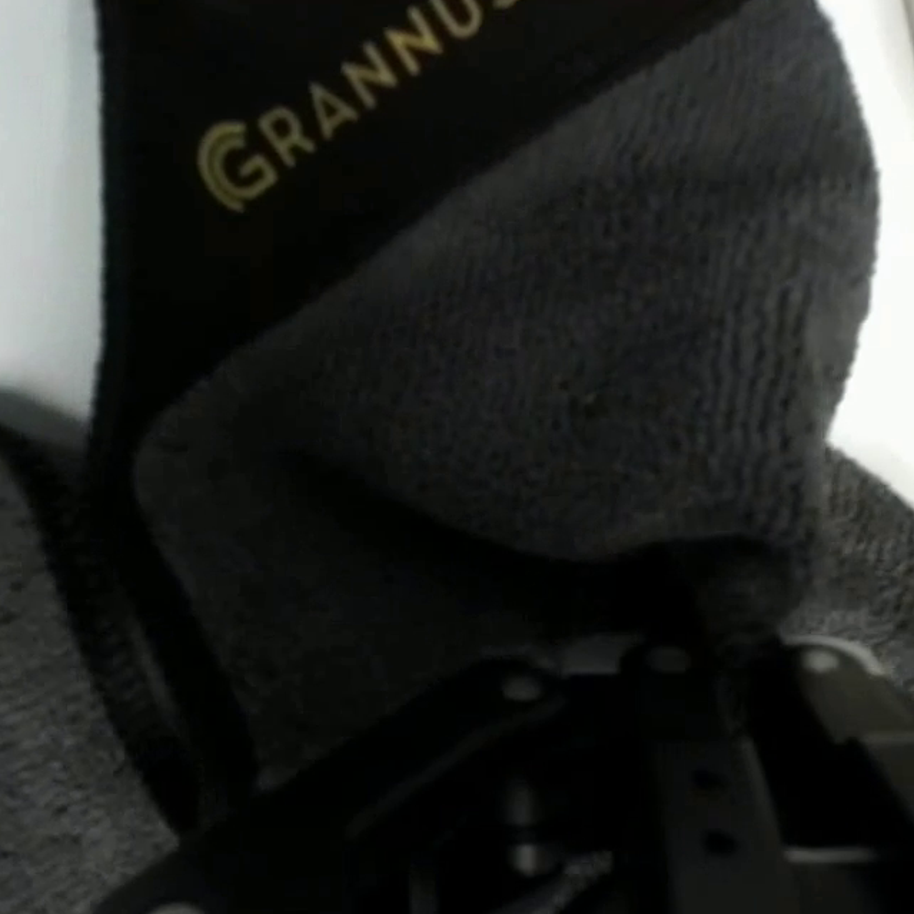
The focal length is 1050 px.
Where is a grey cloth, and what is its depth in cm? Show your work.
Location: (532, 408)
Endpoints: (164, 550), (856, 334)
Apparent size = sqrt((856 - 164)^2 + (550 - 334)^2) = 725 px
Actual size ≈ 9.6 cm
Depth = focal length * actual size / apparent size = 1050 * 9.6 / 725 = 13.9 cm
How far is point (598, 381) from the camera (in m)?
0.13
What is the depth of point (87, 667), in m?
0.14
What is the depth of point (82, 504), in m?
0.14
